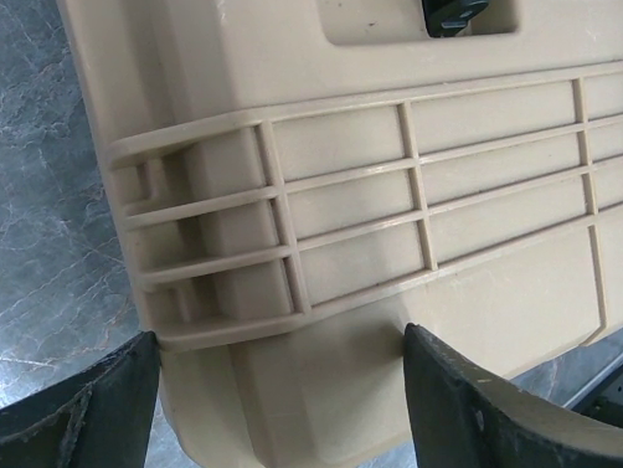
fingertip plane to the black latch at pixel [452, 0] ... 9.6 cm
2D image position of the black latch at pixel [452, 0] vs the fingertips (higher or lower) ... higher
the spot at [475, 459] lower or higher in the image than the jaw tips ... lower
